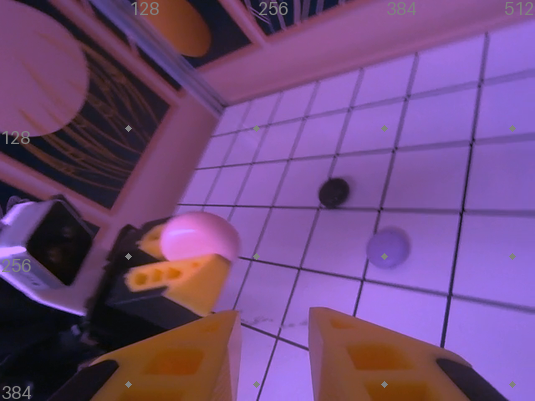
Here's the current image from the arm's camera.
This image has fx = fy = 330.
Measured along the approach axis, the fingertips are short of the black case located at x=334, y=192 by 380 millimeters.
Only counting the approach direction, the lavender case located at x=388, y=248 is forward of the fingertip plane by 262 millimeters.
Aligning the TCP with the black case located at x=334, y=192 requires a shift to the right.
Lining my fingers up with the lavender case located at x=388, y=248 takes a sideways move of 142 millimeters to the right.
